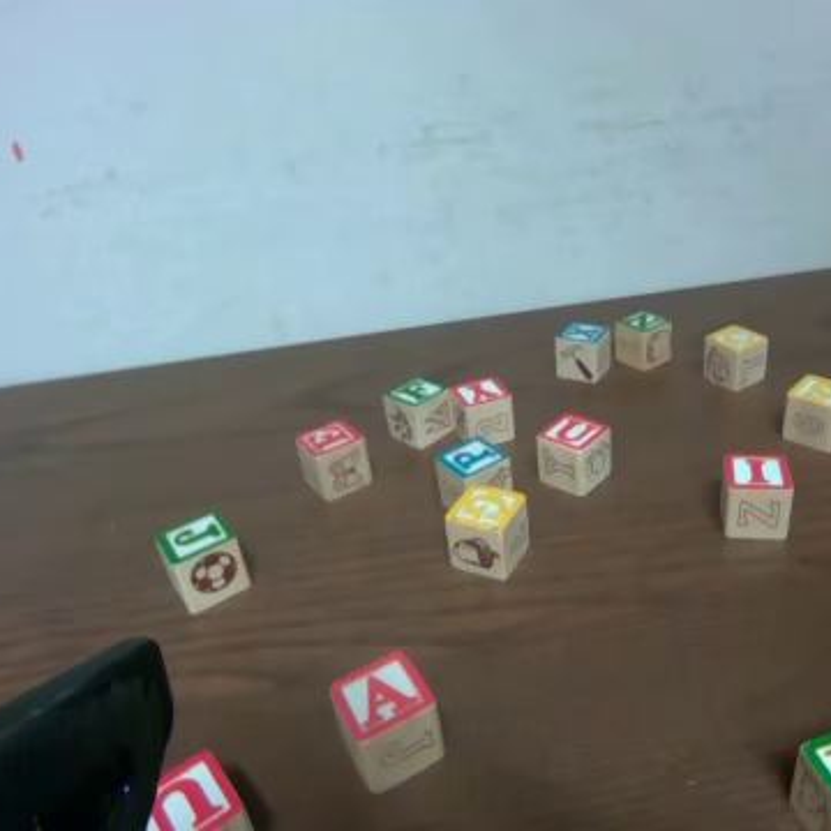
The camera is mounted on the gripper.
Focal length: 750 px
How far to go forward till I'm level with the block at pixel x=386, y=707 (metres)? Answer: 0.118 m
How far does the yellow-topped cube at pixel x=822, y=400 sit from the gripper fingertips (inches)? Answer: 14.4 in
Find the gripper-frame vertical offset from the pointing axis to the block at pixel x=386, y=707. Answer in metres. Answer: down by 0.133 m
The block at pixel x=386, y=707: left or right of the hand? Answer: left
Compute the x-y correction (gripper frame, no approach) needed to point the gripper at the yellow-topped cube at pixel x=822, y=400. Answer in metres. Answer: right by 0.166 m, then down by 0.104 m
